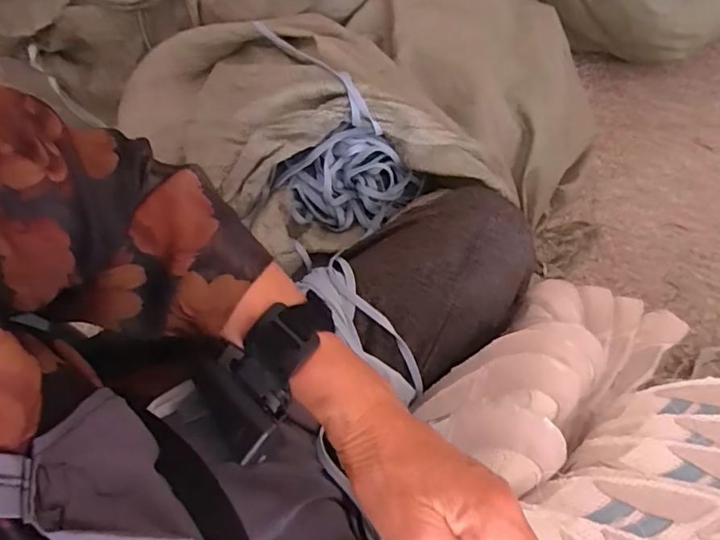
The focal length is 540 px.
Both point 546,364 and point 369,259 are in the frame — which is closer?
point 546,364

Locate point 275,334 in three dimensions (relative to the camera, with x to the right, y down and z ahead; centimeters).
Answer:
(-4.6, 3.6, 29.5)

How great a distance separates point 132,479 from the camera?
24.4cm

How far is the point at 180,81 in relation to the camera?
63.4 cm

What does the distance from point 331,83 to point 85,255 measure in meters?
0.311

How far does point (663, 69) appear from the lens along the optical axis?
3.534 feet

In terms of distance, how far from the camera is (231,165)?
52.9cm

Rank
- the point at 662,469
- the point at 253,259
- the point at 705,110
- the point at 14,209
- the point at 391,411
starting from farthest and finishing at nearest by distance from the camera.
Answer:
the point at 705,110, the point at 662,469, the point at 253,259, the point at 391,411, the point at 14,209

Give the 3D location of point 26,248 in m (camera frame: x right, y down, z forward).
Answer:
(-0.150, -0.010, 0.241)

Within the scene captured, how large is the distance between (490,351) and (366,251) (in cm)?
15.3

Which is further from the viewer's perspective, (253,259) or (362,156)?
(362,156)

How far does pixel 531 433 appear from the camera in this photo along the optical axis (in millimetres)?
404

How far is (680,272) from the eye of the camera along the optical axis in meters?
0.936

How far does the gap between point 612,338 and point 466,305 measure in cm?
18.2

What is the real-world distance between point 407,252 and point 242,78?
26.0cm

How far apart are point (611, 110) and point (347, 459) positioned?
39.73 inches

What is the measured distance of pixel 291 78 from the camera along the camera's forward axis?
0.527 m

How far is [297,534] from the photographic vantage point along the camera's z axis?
13.18 inches

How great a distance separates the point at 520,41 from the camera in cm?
77.7

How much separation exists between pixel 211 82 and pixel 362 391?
452 mm

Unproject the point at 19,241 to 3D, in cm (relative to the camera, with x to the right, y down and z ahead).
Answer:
(-15.1, -1.3, 23.7)

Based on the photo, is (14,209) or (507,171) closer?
(14,209)

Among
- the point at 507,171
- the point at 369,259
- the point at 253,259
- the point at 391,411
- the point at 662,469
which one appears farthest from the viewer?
the point at 507,171
